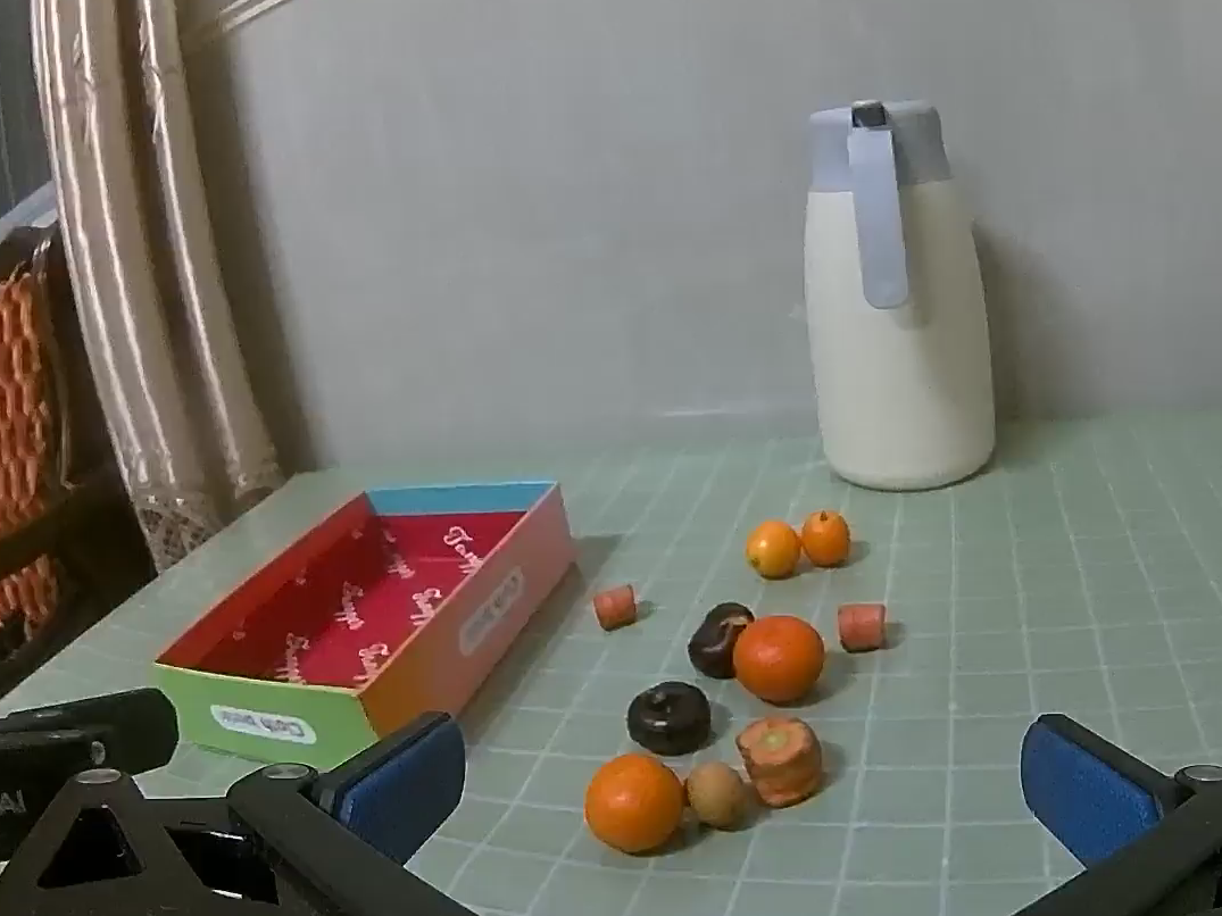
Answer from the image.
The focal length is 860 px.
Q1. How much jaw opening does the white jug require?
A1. About 120 millimeters across.

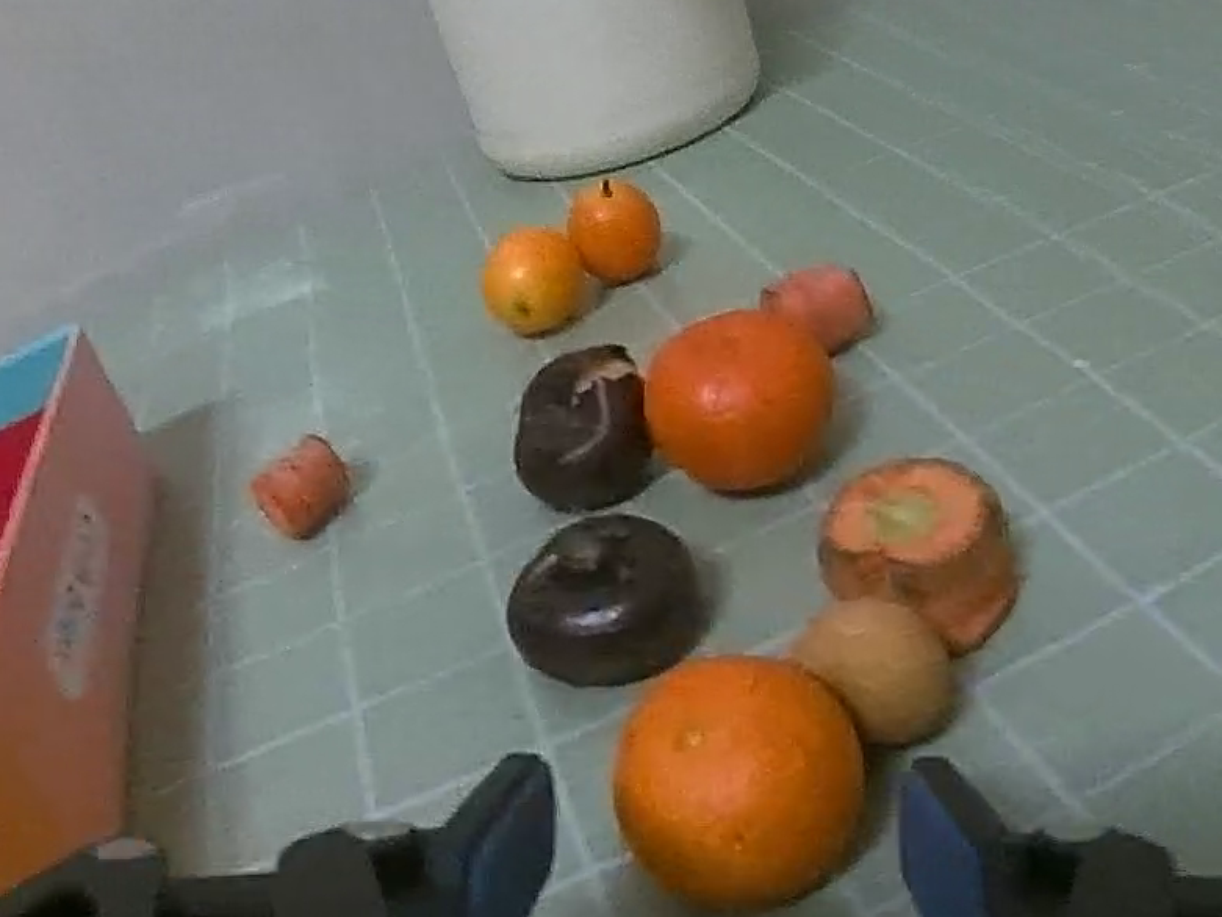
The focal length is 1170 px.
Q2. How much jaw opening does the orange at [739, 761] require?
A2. About 37 millimeters across.

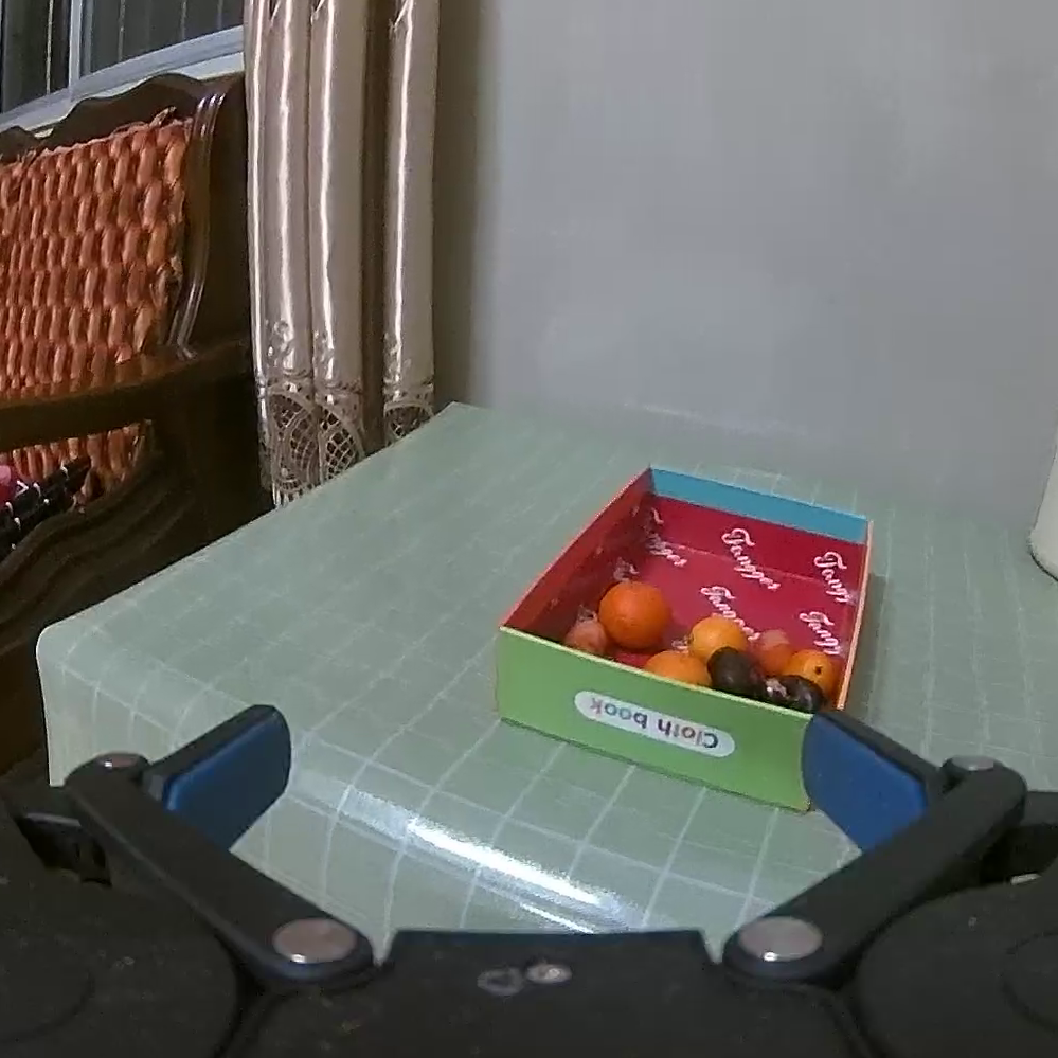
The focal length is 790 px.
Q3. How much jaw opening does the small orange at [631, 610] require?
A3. About 41 millimeters across.

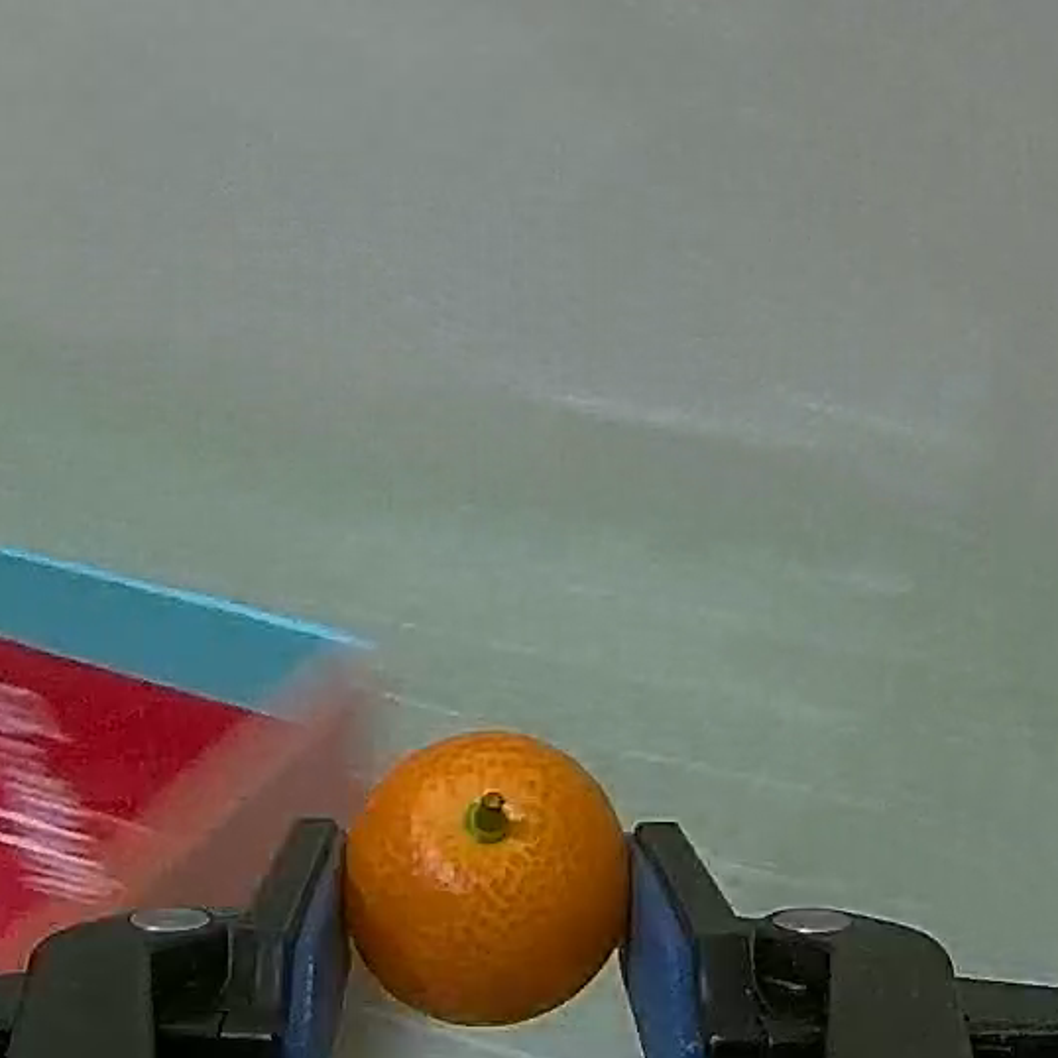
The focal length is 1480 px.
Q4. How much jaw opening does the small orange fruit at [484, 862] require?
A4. About 23 millimeters across.

